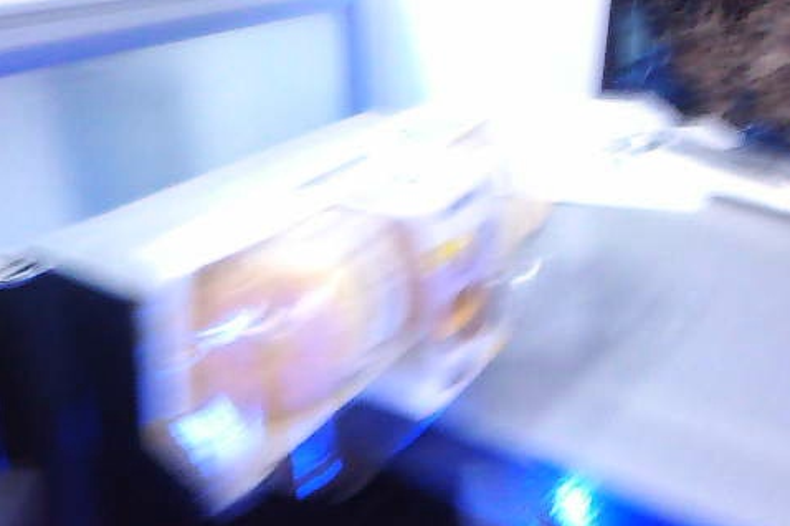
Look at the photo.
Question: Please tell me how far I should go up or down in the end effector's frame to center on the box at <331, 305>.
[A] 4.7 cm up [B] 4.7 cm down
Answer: B

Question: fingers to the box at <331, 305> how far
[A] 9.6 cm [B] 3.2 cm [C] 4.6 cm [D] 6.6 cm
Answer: A

